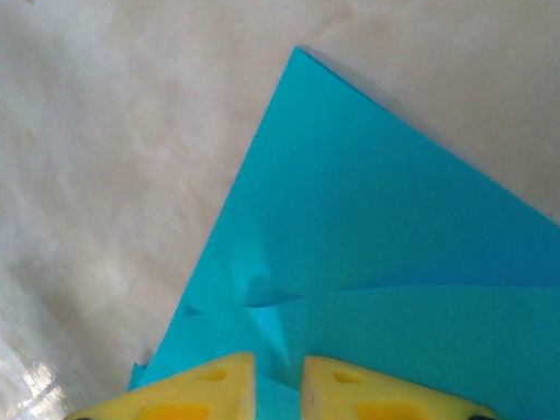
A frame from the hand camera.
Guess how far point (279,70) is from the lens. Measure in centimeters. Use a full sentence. From where the picture was taken, point (279,70) is about 7.7 cm away.
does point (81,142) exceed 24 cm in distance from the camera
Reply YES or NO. NO.
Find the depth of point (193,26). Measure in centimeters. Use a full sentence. Measured from the camera, point (193,26) is 8.6 cm away.
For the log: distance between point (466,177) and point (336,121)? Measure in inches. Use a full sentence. Between point (466,177) and point (336,121), the distance is 0.9 in.
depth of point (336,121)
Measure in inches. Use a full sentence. In camera coordinates, point (336,121) has a depth of 2.8 in.
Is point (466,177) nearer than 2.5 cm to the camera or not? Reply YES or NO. NO.
